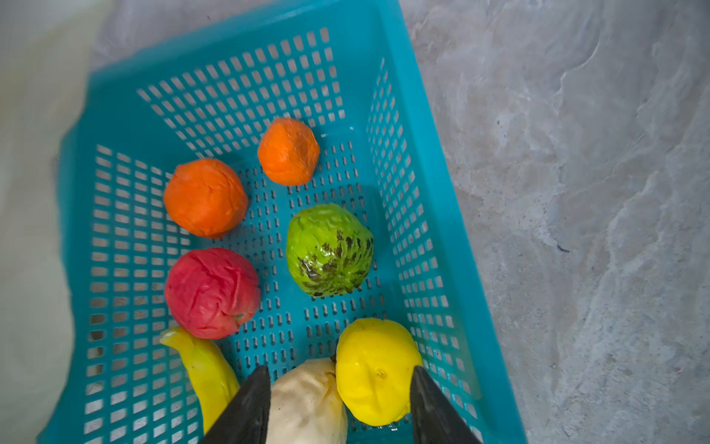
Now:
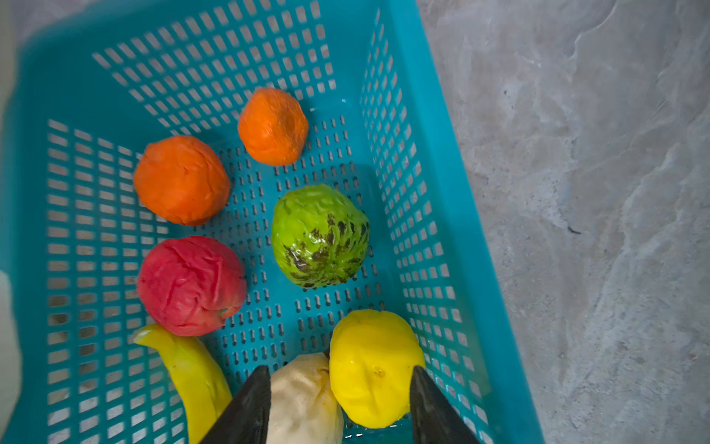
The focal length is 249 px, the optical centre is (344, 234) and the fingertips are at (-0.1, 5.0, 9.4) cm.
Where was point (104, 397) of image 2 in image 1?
[131, 392]
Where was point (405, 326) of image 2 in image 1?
[406, 333]
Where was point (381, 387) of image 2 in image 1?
[383, 387]
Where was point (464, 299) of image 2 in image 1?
[456, 306]
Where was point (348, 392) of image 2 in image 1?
[353, 391]
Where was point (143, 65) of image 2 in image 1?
[178, 98]
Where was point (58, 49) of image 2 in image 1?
[110, 86]
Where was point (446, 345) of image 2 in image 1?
[442, 349]
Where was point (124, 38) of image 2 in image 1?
[165, 77]
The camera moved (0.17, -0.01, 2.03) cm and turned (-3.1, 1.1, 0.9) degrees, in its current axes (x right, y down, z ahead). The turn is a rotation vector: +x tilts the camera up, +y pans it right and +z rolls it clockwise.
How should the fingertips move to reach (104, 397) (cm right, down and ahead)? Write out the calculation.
Match in image 1: (131, 392)
Lens distortion: small
Corrected for the turn = (131, 392) rotated by (3.1, -1.1, -0.9) degrees = (132, 379)
Parallax in x = 132 - 104 = 28 px
Pixels from centre = 132 - 344 = -212 px
Depth = (focal length * move right - pixels from centre * move ahead) / parallax = (249 * 0.17 - (-212) * 2.03) / 28 = (42.33 - (-430.36)) / 28 = 472.69 / 28 = 16.9 cm
Right of the camera: about -16.4 cm
Down from the camera: about 10.4 cm
Offset = (right, down, depth) - fingertips = (-16.4, 10.4, 16.9) - (-0.1, 5.0, 9.4) = (-16.3, 5.4, 7.5) cm
Would closing now pinch that exact spot? no
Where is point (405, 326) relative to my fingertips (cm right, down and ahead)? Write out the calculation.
Match in image 1: (406, 333)
Lens distortion: small
Corrected for the turn = (406, 333) rotated by (3.1, -1.1, -0.9) degrees = (401, 316)
Parallax in y = 316 - 326 = -10 px
Pixels from centre = 316 - 234 = 82 px
Depth = (focal length * move down - pixels from centre * move ahead) / parallax = (249 * (-0.01) - 82 * 2.03) / (-10) = (-2.49 - 166.46) / (-10) = -168.95 / (-10) = 16.9 cm
Right of the camera: about 4.1 cm
Down from the camera: about 5.8 cm
Offset = (right, down, depth) - fingertips = (4.1, 5.8, 16.9) - (-0.1, 5.0, 9.4) = (4.2, 0.8, 7.5) cm
Would closing now pinch that exact spot? no
